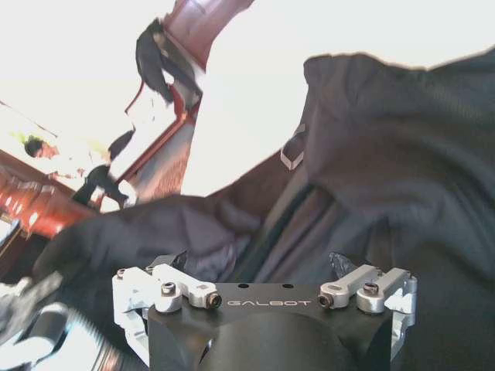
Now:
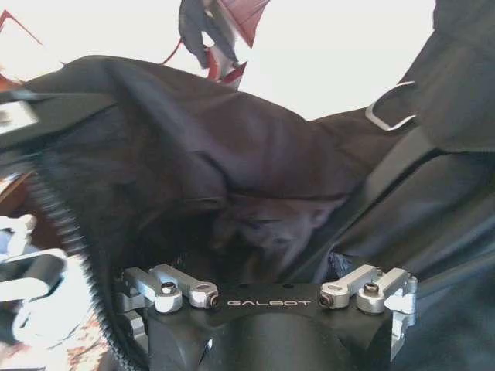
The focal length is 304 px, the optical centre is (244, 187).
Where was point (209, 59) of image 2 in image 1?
[173, 93]
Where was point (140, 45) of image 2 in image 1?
[105, 91]
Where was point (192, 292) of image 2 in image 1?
moved
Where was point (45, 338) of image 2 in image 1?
out of view
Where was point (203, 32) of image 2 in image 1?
[162, 70]
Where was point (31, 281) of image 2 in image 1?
[35, 342]
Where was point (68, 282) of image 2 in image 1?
[73, 334]
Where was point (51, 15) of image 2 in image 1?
[14, 78]
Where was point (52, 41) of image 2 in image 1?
[19, 102]
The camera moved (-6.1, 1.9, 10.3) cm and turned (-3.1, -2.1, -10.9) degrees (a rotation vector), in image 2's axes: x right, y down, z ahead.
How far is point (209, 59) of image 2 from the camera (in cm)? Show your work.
In image 1: (173, 93)
Lens distortion: small
Without the rotation = (173, 93) rotated by (3.1, 2.1, 10.9) degrees = (204, 65)
Disparity in y = 65 - 59 = 6 px, too small to triangulate
Estimated depth ~ 268.5 cm
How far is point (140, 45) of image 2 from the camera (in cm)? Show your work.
In image 1: (105, 91)
Lens distortion: small
Without the rotation = (105, 91) rotated by (3.1, 2.1, 10.9) degrees = (138, 50)
Disparity in y = 50 - 45 = 5 px, too small to triangulate
Estimated depth ~ 346.2 cm
